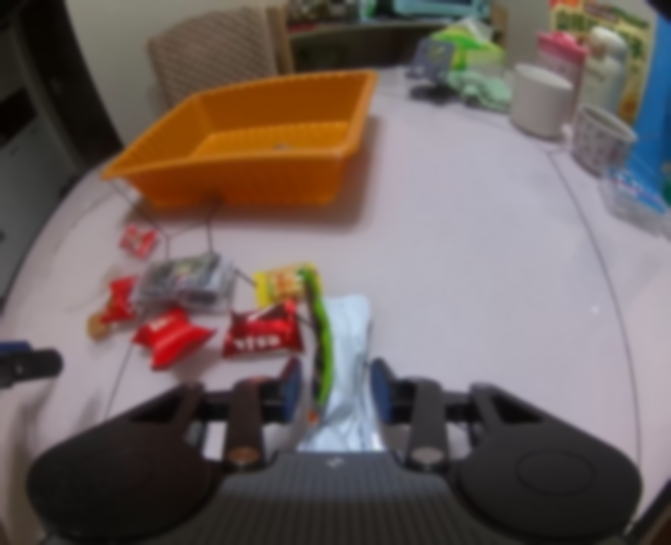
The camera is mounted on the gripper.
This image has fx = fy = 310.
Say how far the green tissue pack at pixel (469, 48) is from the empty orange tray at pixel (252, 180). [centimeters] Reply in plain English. approx 45.8cm
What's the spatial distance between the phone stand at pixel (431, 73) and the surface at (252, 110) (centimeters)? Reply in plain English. That's roughly 26.2cm.
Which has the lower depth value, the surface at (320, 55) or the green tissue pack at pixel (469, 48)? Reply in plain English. The green tissue pack at pixel (469, 48) is closer.
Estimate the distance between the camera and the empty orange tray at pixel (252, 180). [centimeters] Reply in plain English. Close to 25.5cm.
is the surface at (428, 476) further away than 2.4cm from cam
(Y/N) Y
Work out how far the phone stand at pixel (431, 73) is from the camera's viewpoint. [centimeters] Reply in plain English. 36.1cm.
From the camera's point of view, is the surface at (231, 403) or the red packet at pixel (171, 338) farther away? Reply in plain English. I'd go with the red packet at pixel (171, 338).
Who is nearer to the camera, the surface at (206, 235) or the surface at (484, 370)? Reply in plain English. The surface at (484, 370) sits closer.
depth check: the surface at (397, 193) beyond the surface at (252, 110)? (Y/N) N
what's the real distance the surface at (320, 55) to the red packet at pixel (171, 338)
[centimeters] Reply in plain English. That's roughly 137.9cm.
